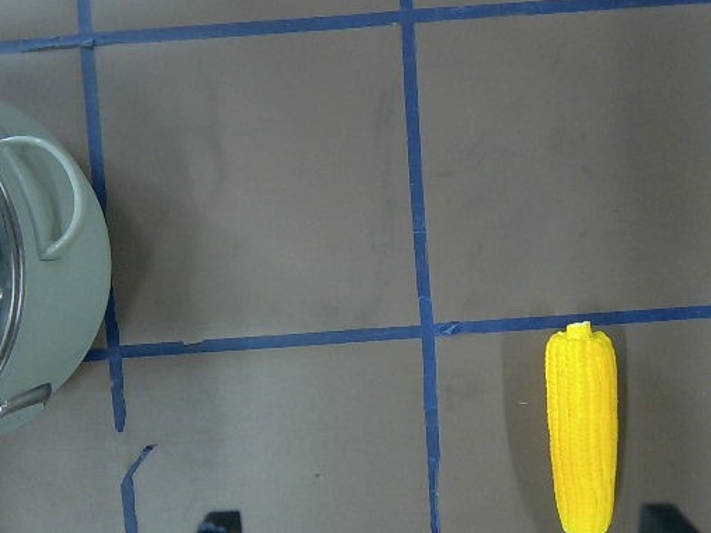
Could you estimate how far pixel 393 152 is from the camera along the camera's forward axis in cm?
49.5

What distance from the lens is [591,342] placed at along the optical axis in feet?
1.493

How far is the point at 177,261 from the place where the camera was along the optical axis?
20.01 inches

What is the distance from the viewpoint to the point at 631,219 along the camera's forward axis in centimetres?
48.8

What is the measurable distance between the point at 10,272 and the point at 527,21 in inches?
15.32

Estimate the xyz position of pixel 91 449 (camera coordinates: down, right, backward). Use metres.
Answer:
(0.144, -0.208, -0.519)

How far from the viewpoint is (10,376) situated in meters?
0.386

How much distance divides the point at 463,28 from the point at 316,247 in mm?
197

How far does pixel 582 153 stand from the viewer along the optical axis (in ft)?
1.599

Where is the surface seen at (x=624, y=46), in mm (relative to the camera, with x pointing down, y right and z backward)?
(-164, 201, -482)

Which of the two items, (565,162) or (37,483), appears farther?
(37,483)

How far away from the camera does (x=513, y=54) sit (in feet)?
1.597

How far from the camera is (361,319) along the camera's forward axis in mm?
503

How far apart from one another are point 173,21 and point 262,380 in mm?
279

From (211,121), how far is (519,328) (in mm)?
283

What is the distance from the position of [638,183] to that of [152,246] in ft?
1.227

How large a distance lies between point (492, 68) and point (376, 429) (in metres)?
0.290

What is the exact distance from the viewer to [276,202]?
502 mm

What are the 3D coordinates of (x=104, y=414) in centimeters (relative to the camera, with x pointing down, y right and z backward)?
(11.6, -19.7, -51.7)
